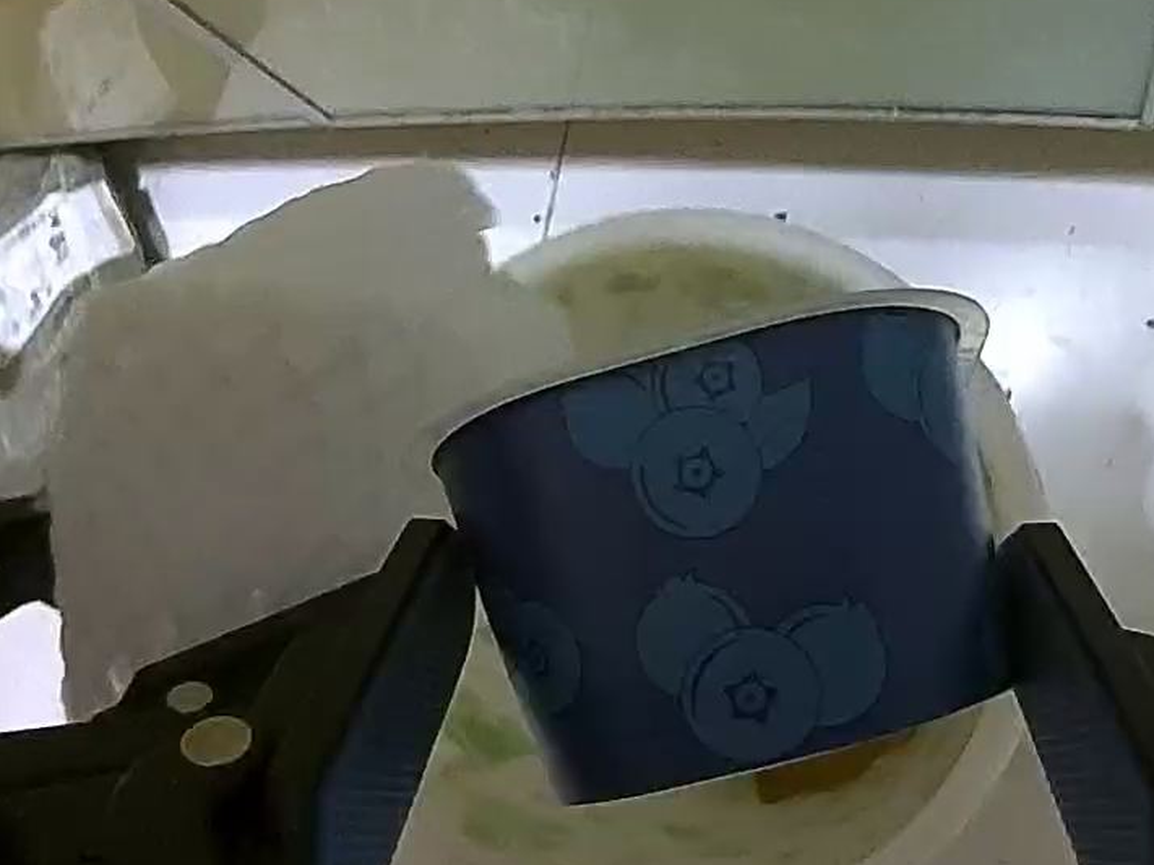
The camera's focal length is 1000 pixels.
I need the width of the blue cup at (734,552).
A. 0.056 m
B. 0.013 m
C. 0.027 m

A

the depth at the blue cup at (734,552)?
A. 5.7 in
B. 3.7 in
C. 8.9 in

B

